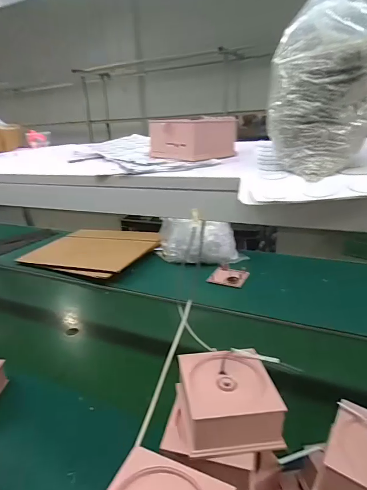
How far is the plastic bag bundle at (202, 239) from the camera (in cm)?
120.0
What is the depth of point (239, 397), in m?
0.379
